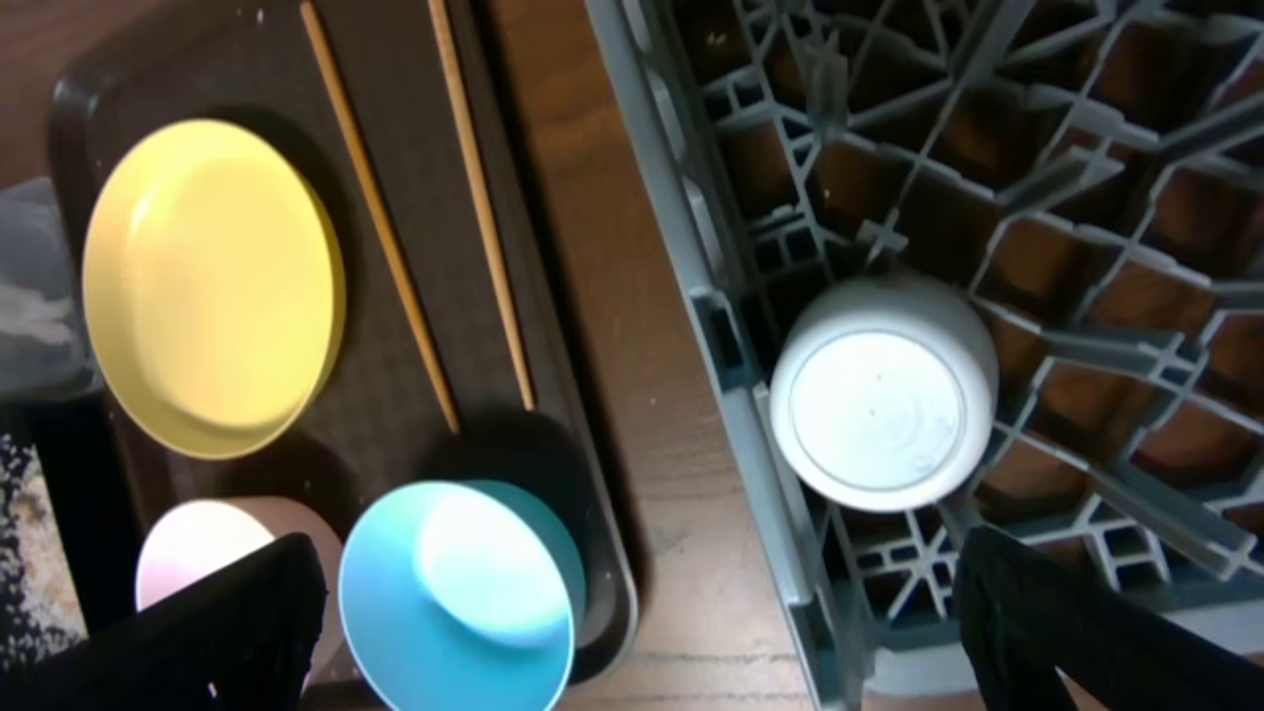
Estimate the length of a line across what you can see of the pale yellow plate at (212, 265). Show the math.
Real size ≈ 18.5 cm
Edge pixels: (213, 121), (213, 457)
Size in pixels = 457 − 121 = 336 px
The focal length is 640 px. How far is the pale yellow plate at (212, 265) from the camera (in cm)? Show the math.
Distance = focal length × real size / size in pixels = 640 × 18.5 / 336 = 35.2 cm
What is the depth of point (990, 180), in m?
0.24
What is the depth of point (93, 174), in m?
0.39
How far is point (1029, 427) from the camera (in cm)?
24.8
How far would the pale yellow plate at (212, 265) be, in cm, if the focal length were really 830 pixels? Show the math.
Distance = focal length × real size / size in pixels = 830 × 18.5 / 336 = 45.7 cm
